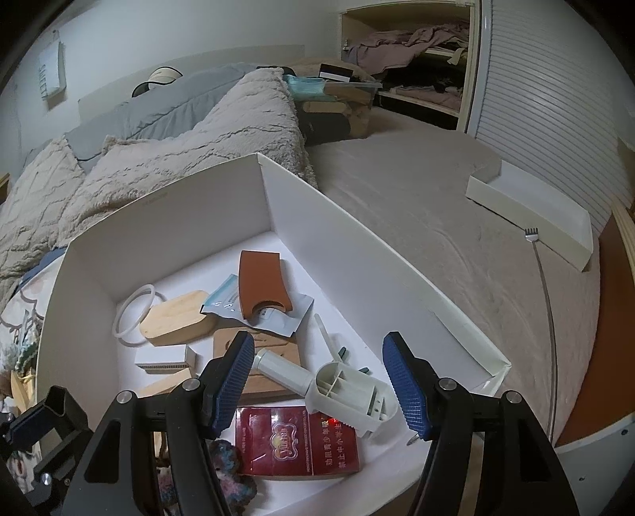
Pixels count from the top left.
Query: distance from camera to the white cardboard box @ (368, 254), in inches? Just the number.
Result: 6.1
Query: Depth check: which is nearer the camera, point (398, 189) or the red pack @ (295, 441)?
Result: red pack @ (295, 441)
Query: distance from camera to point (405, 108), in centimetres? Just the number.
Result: 91.8
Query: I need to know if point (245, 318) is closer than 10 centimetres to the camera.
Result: Nope.
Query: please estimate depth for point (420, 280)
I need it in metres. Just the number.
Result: 0.120
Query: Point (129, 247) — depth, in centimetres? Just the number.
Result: 22.8
